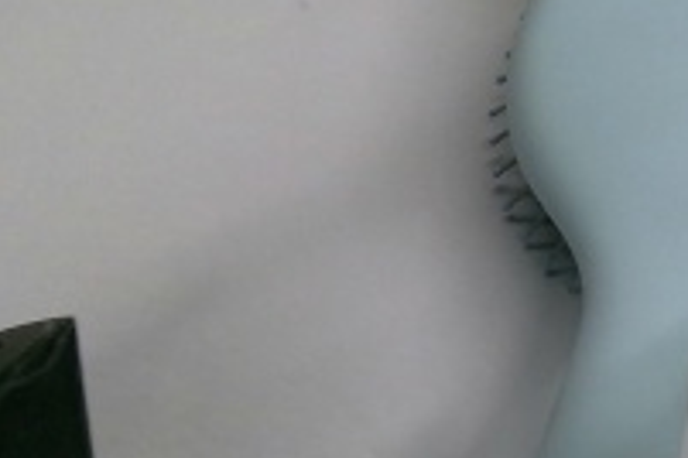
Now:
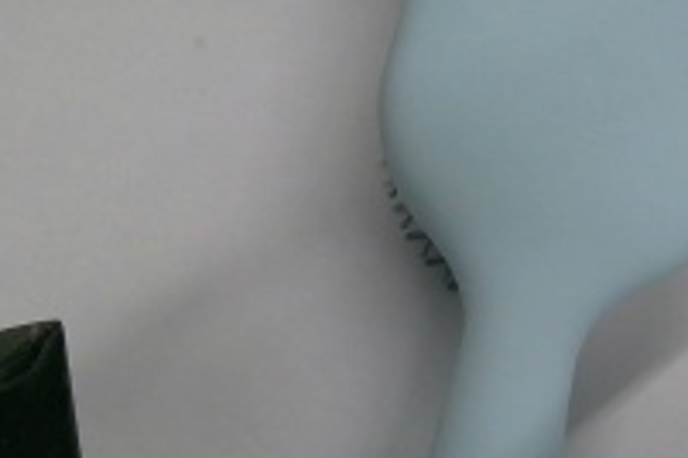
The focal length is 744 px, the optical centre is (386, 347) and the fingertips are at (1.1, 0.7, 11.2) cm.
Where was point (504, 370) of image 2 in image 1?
[629, 359]
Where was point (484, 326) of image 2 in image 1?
[609, 313]
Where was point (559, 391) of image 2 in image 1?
[681, 384]
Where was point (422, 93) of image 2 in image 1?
[557, 72]
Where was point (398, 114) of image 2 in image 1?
[528, 94]
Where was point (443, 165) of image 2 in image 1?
[576, 146]
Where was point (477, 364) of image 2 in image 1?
[600, 350]
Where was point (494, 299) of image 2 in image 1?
[622, 286]
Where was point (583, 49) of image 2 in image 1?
out of view
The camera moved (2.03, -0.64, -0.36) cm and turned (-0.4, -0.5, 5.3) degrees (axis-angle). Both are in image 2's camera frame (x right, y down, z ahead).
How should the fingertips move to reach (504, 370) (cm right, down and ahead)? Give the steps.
Match in image 1: (629, 359)
Lens distortion: small
Without the rotation = (629, 359) rotated by (0.4, 0.5, -5.3) degrees = (636, 331)
Disparity in x = 636 - 504 = 132 px
Pixels from centre = 636 - 386 = 250 px
Depth = (focal length * move right - pixels from centre * move ahead) / disparity = (744 * 2.03 - 250 * (-0.36)) / 132 = (1510.32 - (-90)) / 132 = 1600.32 / 132 = 12.1 cm
Right of the camera = (x - centre x) * depth / focal length = (504 - 386) * 12.1 / 744 = 1.9 cm
Down from the camera = (y - centre y) * depth / focal length = (370 - 347) * 12.1 / 744 = 0.4 cm
From the fingertips = (right, down, depth) - fingertips = (1.9, 0.4, 12.1) - (1.1, 0.7, 11.2) = (0.8, -0.3, 0.9) cm
Between the fingers? maybe
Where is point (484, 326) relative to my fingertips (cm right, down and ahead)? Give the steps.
Match in image 1: (609, 313)
Lens distortion: small
Without the rotation = (609, 313) rotated by (0.4, 0.5, -5.3) degrees = (612, 287)
Disparity in x = 612 - 484 = 128 px
Pixels from centre = 612 - 386 = 226 px
Depth = (focal length * move right - pixels from centre * move ahead) / disparity = (744 * 2.03 - 226 * (-0.36)) / 128 = (1510.32 - (-81.36)) / 128 = 1591.68 / 128 = 12.4 cm
Right of the camera = (x - centre x) * depth / focal length = (484 - 386) * 12.4 / 744 = 1.6 cm
Down from the camera = (y - centre y) * depth / focal length = (326 - 347) * 12.4 / 744 = -0.4 cm
From the fingertips = (right, down, depth) - fingertips = (1.6, -0.4, 12.4) - (1.1, 0.7, 11.2) = (0.5, -1.1, 1.2) cm
Between the fingers? maybe
